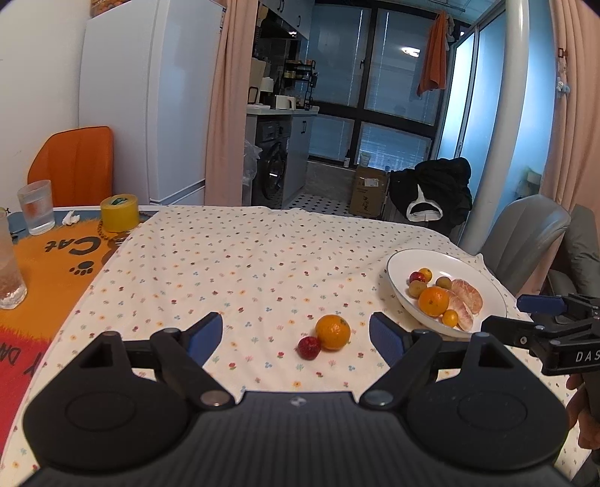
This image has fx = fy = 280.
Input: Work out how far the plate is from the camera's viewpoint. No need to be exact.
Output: 43 centimeters
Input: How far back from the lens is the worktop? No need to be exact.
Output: 39 centimeters
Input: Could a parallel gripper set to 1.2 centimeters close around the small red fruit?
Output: nope
